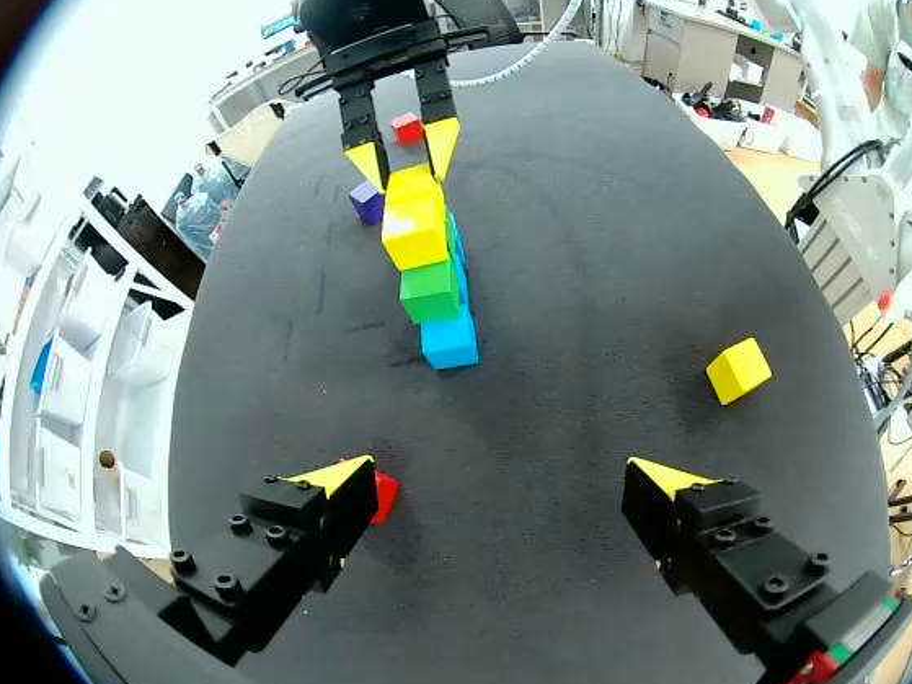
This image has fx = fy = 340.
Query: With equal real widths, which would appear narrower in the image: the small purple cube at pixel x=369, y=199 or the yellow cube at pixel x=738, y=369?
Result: The small purple cube
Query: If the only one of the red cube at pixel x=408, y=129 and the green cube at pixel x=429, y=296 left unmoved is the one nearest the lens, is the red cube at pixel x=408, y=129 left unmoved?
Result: No
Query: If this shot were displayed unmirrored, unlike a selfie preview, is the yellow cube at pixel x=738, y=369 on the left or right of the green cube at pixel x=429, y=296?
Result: Right
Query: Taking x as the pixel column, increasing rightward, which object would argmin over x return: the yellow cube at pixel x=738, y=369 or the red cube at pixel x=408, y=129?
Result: The red cube
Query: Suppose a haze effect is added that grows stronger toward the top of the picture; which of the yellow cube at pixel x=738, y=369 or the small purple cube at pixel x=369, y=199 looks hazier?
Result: The small purple cube
